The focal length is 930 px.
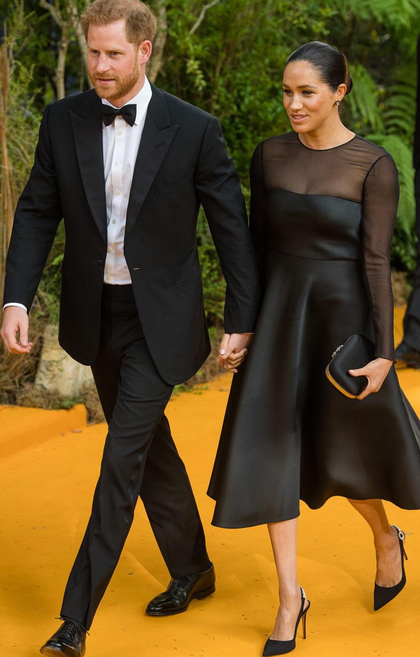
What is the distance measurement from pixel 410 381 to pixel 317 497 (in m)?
3.54

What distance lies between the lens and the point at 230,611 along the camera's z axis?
3430 mm

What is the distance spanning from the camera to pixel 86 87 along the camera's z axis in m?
8.42

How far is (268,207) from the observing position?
10.2 ft

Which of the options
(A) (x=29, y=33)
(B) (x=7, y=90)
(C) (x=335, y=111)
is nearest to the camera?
(C) (x=335, y=111)

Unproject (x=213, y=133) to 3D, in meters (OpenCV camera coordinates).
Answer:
(0.01, -0.65, 3.13)

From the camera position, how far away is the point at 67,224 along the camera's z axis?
3.16 m

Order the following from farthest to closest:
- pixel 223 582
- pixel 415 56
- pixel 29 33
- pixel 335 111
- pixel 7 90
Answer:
pixel 415 56
pixel 29 33
pixel 7 90
pixel 223 582
pixel 335 111

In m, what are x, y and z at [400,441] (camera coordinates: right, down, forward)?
(0.64, 0.38, 3.14)

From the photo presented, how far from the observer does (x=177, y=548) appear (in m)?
3.43

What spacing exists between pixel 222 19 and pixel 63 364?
3367 millimetres

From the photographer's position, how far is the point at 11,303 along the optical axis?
3.15 metres

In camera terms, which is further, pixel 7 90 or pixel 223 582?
pixel 7 90

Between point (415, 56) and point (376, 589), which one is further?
point (415, 56)

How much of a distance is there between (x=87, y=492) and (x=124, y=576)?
0.98 meters

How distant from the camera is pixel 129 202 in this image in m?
3.02

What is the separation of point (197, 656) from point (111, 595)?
23.9 inches

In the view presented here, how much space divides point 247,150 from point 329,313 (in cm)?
500

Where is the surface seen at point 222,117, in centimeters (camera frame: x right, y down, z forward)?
(10, -180, 797)

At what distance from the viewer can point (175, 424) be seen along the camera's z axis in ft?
19.0

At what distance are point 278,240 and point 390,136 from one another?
6.71 meters

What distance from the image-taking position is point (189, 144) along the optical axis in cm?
310

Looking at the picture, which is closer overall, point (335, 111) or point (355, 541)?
point (335, 111)
